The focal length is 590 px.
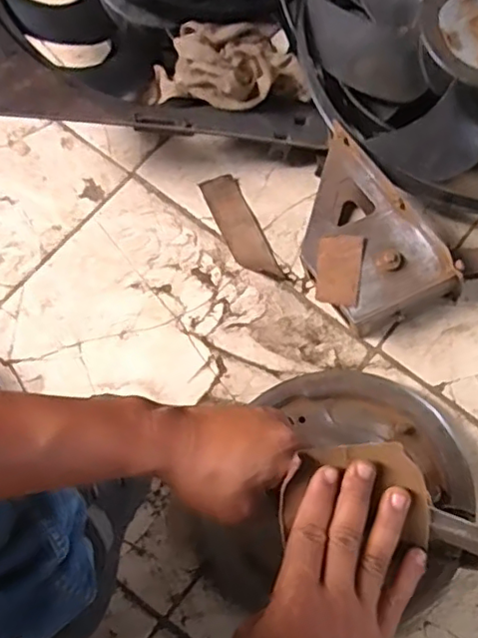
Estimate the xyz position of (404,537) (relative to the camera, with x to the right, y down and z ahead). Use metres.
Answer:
(0.105, 0.139, 0.351)

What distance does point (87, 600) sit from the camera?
55.6 centimetres

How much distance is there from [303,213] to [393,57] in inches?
8.38

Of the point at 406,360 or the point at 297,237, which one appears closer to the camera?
the point at 406,360

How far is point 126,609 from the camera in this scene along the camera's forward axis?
63.4 cm

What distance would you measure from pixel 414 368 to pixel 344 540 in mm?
422

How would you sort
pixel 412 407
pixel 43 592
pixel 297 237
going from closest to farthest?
pixel 43 592, pixel 412 407, pixel 297 237

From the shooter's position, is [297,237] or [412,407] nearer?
[412,407]

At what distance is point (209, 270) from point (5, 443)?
494mm

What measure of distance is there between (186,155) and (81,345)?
29.1 cm

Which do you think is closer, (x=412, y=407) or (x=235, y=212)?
(x=412, y=407)

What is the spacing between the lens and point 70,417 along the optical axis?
0.345m

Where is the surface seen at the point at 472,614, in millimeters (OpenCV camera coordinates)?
(261, 333, 596)

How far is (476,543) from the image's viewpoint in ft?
1.187

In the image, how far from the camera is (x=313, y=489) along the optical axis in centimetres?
34.7

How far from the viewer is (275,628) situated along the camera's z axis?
0.302 m

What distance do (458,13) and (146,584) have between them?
0.775m

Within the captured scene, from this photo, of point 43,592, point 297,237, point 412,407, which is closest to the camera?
point 43,592

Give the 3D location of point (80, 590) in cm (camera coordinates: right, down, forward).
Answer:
(-14.8, 25.5, 55.1)

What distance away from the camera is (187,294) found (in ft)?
2.577

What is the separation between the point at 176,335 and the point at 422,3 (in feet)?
1.685

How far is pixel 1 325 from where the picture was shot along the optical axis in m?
0.781

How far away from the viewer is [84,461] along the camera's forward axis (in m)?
0.343
